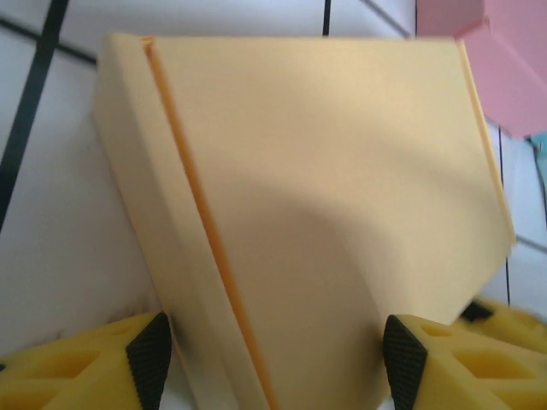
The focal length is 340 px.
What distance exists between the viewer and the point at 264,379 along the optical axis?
0.07m

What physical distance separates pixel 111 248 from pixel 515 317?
0.597ft

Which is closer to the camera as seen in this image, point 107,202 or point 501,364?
point 501,364

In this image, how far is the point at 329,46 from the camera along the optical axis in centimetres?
9.7

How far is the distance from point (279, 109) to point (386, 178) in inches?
1.61

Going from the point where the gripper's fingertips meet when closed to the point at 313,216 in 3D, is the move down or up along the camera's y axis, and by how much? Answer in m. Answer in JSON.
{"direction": "up", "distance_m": 0.032}

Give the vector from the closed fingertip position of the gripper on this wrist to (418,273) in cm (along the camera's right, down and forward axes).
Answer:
(4.4, -1.3, 1.1)

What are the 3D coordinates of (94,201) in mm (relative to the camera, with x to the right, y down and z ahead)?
(-49, -2, 93)

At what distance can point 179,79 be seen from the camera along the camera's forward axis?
7.0cm

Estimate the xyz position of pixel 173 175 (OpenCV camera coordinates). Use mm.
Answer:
(-20, -6, 69)

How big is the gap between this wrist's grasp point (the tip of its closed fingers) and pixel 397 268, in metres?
0.04

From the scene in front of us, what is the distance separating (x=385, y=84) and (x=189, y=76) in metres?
0.07

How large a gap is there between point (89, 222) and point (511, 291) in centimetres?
28.5

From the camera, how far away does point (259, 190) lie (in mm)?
77

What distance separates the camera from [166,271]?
0.269 ft

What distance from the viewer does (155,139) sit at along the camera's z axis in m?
0.07

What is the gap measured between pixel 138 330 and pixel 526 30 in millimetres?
272

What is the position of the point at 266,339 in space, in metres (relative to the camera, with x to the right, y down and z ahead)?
(-0.001, 0.029, 0.073)

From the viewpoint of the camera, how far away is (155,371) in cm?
8.5

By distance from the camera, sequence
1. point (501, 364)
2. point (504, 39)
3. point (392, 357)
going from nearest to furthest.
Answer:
point (501, 364) → point (392, 357) → point (504, 39)

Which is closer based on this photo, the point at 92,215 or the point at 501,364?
the point at 501,364

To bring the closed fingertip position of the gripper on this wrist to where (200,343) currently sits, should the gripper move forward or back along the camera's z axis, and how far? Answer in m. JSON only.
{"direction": "back", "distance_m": 0.017}

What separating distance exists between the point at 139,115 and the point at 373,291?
73mm

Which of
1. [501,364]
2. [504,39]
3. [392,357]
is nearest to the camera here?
[501,364]

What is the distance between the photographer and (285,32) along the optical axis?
0.14 meters

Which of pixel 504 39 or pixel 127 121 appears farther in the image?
pixel 504 39

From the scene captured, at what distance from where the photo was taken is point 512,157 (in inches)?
11.28
